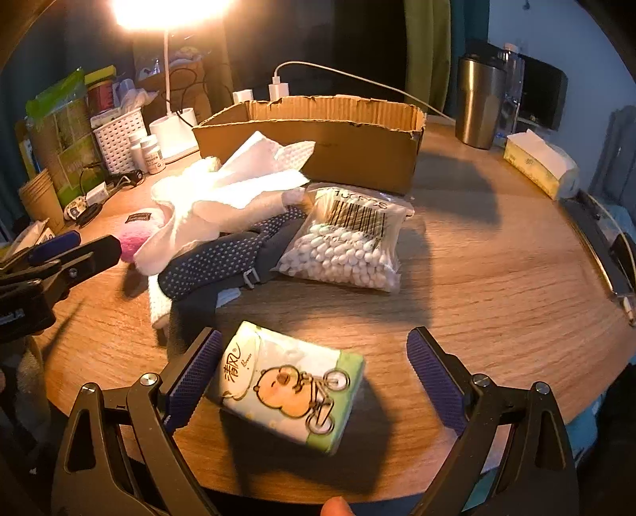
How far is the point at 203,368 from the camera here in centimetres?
8.8

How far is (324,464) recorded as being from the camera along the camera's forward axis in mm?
84

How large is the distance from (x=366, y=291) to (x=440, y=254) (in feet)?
0.22

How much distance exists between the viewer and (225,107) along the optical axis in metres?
0.50

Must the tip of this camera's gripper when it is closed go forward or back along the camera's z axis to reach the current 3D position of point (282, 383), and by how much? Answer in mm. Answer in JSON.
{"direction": "back", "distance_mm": 40}

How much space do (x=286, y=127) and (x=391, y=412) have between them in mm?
232

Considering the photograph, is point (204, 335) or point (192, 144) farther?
point (192, 144)

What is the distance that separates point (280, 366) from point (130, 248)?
156 millimetres

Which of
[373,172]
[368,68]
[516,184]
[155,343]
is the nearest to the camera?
[155,343]

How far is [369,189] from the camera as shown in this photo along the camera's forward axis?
23.0 centimetres

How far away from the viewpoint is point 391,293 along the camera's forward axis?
0.15 metres

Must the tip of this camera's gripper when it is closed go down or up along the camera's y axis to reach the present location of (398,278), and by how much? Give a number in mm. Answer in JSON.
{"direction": "up", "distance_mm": 25}

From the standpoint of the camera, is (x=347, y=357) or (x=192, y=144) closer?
(x=347, y=357)

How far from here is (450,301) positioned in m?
0.14

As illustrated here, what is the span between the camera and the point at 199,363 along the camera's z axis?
0.09 meters

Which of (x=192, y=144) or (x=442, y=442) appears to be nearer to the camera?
(x=442, y=442)

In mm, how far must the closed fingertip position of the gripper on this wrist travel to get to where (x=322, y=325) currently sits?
9

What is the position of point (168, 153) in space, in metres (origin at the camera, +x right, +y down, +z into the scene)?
(-0.256, -0.186, 0.344)

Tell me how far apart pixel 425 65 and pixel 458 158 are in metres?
0.70

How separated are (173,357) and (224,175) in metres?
0.13

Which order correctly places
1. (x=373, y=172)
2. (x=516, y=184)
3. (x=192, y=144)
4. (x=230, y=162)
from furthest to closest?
(x=192, y=144) → (x=516, y=184) → (x=373, y=172) → (x=230, y=162)

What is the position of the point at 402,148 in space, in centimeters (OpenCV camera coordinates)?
(7.3, -9.3, 18.0)

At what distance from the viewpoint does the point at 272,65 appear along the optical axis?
0.59 m

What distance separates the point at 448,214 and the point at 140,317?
27.1cm

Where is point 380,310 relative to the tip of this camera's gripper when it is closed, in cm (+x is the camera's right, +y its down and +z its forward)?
(3.8, -0.6, 1.1)

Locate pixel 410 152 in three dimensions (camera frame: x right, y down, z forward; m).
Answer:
(0.080, -0.090, 0.180)

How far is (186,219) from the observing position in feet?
0.39
